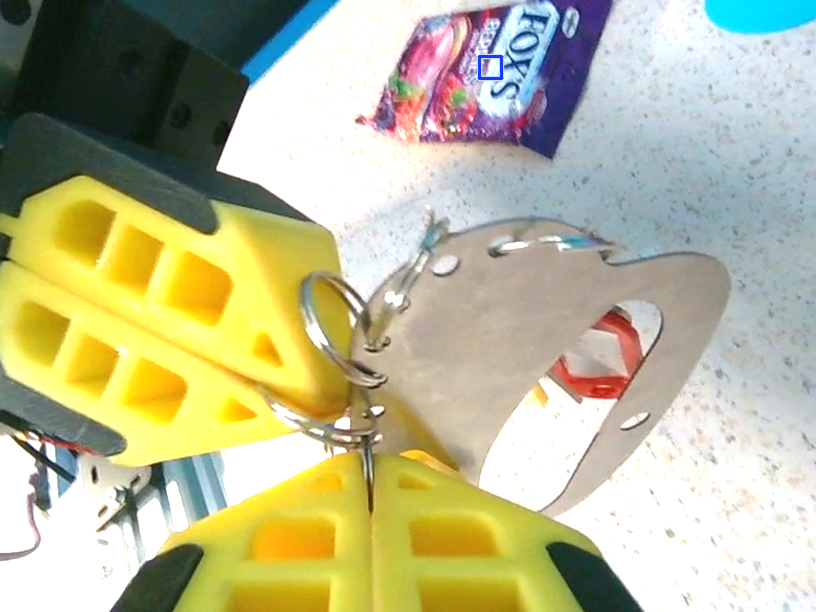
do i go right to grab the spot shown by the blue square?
Yes.

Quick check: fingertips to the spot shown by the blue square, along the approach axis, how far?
13.2 inches.

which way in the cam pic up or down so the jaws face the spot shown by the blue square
Up.

